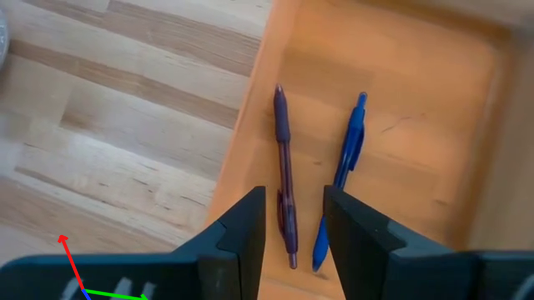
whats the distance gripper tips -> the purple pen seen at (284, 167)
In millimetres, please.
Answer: 107 millimetres
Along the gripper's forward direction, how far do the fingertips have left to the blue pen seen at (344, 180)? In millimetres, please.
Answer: 96 millimetres
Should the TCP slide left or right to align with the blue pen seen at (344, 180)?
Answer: right
